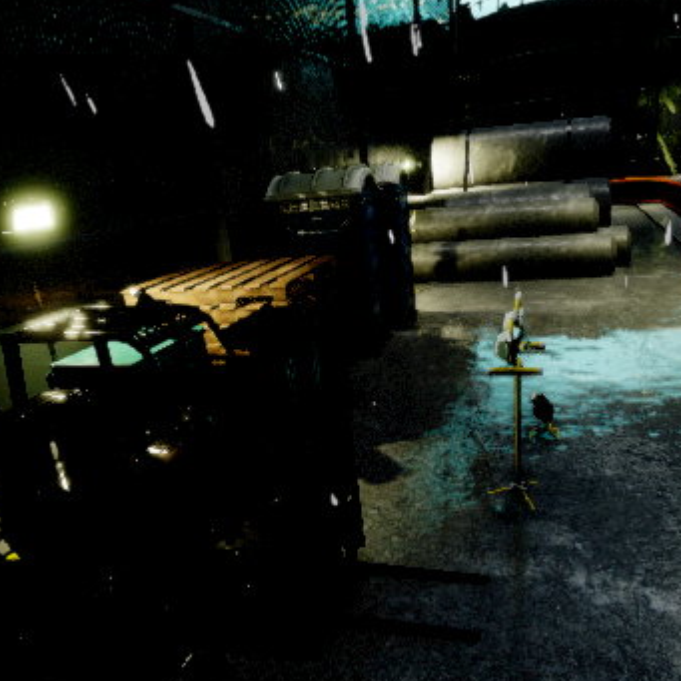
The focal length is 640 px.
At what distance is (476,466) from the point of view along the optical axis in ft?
21.3

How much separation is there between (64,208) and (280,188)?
3.95 m

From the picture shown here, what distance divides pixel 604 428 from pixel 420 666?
4.15 meters

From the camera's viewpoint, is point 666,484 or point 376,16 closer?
point 666,484

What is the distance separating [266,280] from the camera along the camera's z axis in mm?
7126

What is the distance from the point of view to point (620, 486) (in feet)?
18.9

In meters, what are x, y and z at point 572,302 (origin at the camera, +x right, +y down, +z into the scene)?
(4.81, -0.73, 12.97)

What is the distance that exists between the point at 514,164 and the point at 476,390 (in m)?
14.0

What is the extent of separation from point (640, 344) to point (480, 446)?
4.44 metres

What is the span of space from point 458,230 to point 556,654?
1358cm

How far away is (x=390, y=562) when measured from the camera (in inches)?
199

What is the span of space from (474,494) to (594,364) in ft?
13.8

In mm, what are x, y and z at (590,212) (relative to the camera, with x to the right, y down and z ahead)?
(6069, -3004, 15390)

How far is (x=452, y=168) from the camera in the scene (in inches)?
839

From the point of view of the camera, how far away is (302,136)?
13366 millimetres

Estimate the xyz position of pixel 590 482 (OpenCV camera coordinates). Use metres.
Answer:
(2.43, 1.39, 5.90)

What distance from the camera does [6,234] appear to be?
6.40 meters

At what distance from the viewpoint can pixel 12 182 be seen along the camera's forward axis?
256 inches

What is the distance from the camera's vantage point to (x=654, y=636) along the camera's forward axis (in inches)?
153
